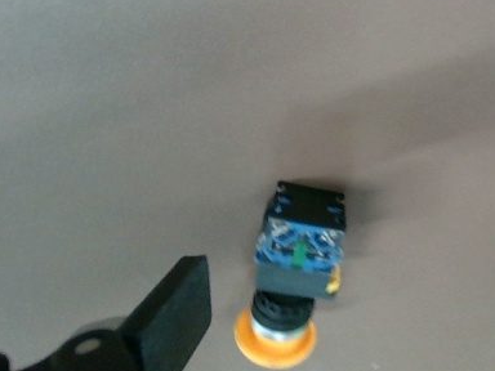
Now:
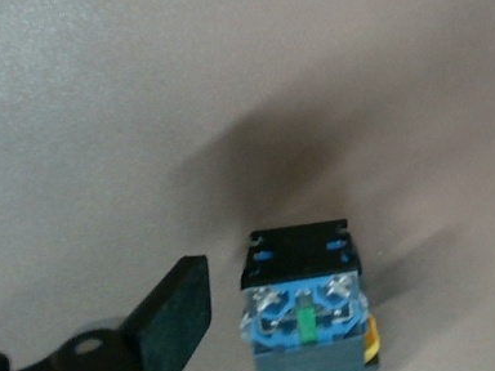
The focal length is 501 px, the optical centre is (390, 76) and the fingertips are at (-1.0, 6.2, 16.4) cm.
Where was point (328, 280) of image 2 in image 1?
[322, 230]
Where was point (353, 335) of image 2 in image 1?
[326, 271]
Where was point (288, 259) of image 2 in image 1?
[300, 208]
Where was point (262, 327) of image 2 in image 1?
[271, 246]
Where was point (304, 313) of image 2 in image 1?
[300, 247]
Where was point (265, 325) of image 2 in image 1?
[273, 245]
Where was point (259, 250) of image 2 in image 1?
[282, 195]
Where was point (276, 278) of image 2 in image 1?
[289, 218]
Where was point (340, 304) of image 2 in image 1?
[325, 249]
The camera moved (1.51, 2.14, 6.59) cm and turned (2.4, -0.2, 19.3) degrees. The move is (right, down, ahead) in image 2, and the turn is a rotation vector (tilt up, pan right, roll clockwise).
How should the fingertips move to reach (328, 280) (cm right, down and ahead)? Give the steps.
Match in image 1: (322, 230)
Lens distortion: small
With the camera's turn undone = (322, 230) rotated by (-2.4, 0.2, -19.3) degrees = (382, 267)
Shift in x = 382 − 328 = 54 px
Pixels from centre = 382 − 390 = -8 px
Depth = (focal length × move right − pixels from centre × move ahead) ÷ shift = (501 × 1.51 − (-8) × 6.59) ÷ 54 = (756.51 − (-52.72)) ÷ 54 = 809.23 ÷ 54 = 15.0 cm
Right of the camera = (x − centre x) × depth ÷ focal length = (328 − 390) × 15.0 ÷ 501 = -1.9 cm
Down from the camera = (y − centre y) × depth ÷ focal length = (280 − 76) × 15.0 ÷ 501 = 6.1 cm
From the fingertips = (right, down, depth) − fingertips = (-1.9, 6.1, 15.0) − (-1.0, 6.2, 16.4) = (-0.9, -0.1, -1.4) cm
Between the fingers? yes
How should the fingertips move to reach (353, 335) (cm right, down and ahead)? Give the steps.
Match in image 1: (326, 271)
Lens distortion: small
With the camera's turn undone = (326, 271) rotated by (-2.4, 0.2, -19.3) degrees = (399, 305)
Shift in x = 399 − 353 = 46 px
Pixels from centre = 399 − 390 = 9 px
Depth = (focal length × move right − pixels from centre × move ahead) ÷ shift = (501 × 1.51 − 9 × 6.59) ÷ 46 = (756.51 − 59.31) ÷ 46 = 697.2 ÷ 46 = 15.2 cm
Right of the camera = (x − centre x) × depth ÷ focal length = (353 − 390) × 15.2 ÷ 501 = -1.1 cm
Down from the camera = (y − centre y) × depth ÷ focal length = (335 − 76) × 15.2 ÷ 501 = 7.9 cm
From the fingertips = (right, down, depth) − fingertips = (-1.1, 7.9, 15.2) − (-1.0, 6.2, 16.4) = (-0.1, 1.7, -1.2) cm
Between the fingers? maybe
